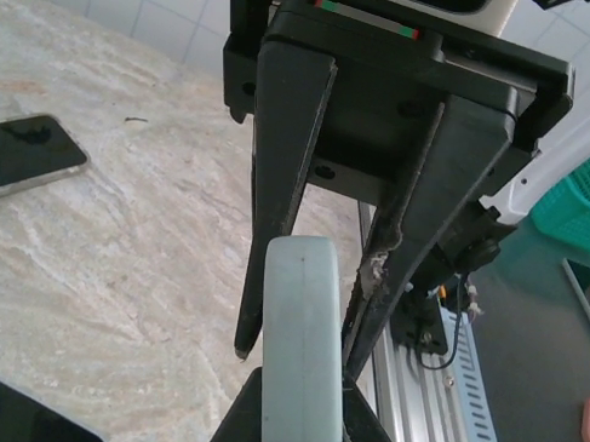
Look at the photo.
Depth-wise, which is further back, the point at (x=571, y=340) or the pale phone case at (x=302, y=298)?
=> the point at (x=571, y=340)
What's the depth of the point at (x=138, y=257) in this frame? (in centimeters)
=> 41.8 cm
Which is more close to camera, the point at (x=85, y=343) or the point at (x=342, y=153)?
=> the point at (x=342, y=153)
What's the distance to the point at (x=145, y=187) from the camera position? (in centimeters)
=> 47.5 cm
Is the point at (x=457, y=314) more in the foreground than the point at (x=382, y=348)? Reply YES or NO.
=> NO
